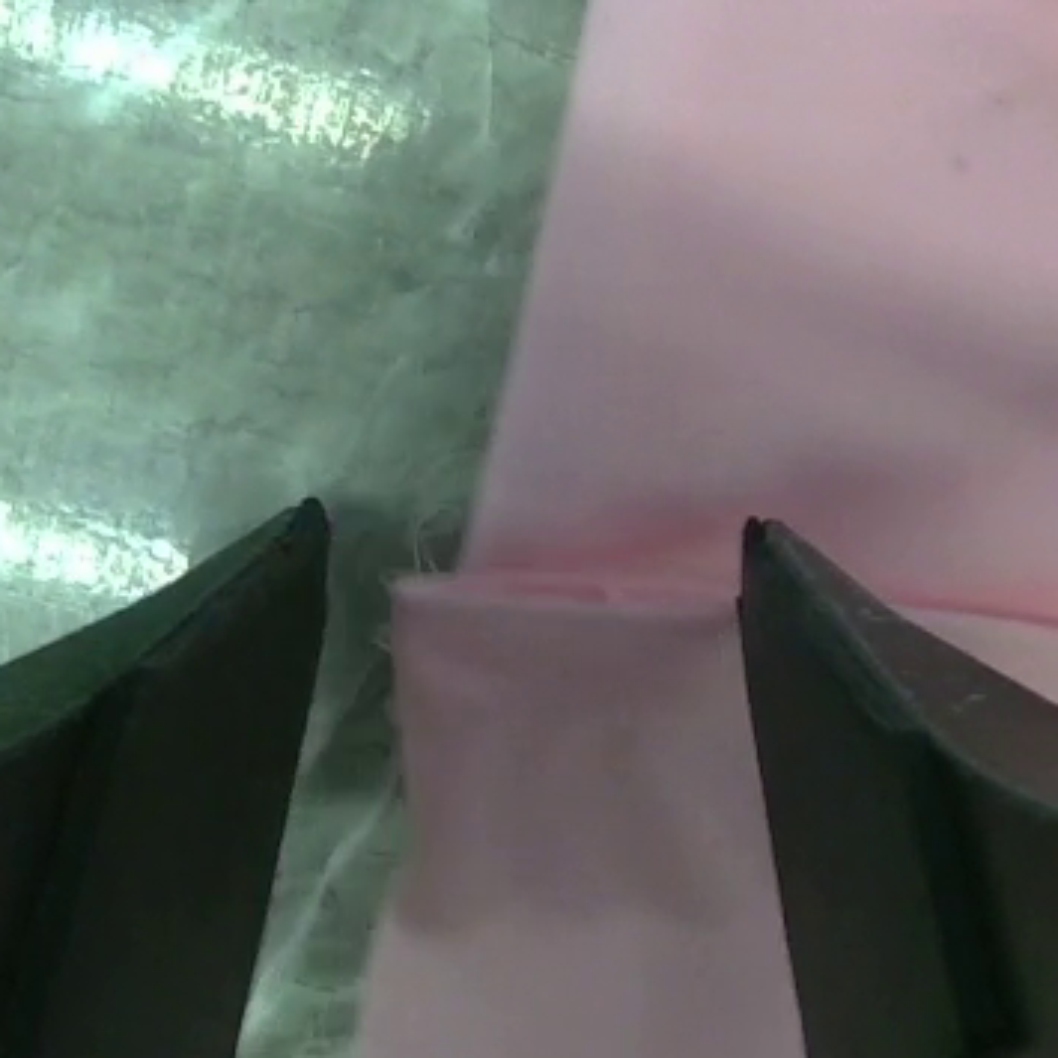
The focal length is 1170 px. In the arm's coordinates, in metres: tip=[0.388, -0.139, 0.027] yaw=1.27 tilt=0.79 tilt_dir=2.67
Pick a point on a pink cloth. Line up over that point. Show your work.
Pink cloth: pixel (1041, 216)
Spot straight below the gripper: (518, 518)
Gap right in the image ≈ 0.073 m
Gap up in the image ≈ 0.044 m
Image right, in the arm's axes = (cos(yaw), sin(yaw)) = (cos(1.27), sin(1.27)) = (0.296, 0.955)
Image up, in the arm's axes = (-sin(yaw), cos(yaw)) = (-0.955, 0.296)
Move = gap right * image right + gap up * image up = 0.073 * (0.296, 0.955) + 0.044 * (-0.955, 0.296) = (-0.020, 0.083) m
New position = tip + move = (0.388, -0.139) + (-0.020, 0.083) = (0.368, -0.056) m
Length of the move = sqrt((-0.020)^2 + 0.083^2) = 0.085 m
Lined up already (within 0.02 m)? 0.085 >= 0.02, so no
